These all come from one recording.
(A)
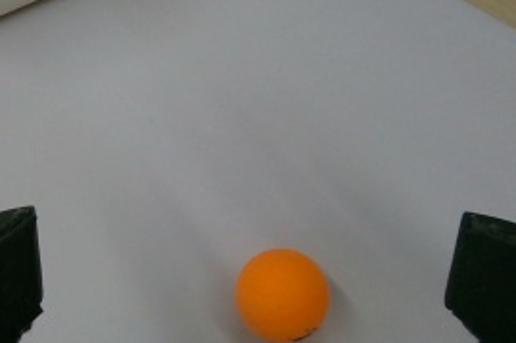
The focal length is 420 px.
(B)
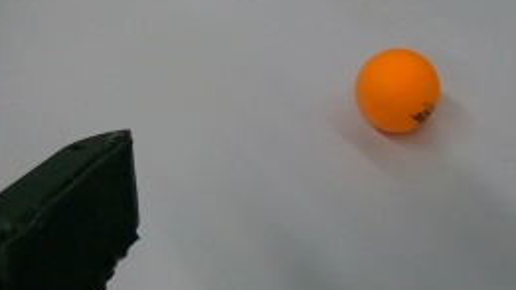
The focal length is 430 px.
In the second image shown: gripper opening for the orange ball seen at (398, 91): 4 cm
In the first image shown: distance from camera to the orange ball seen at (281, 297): 17 cm
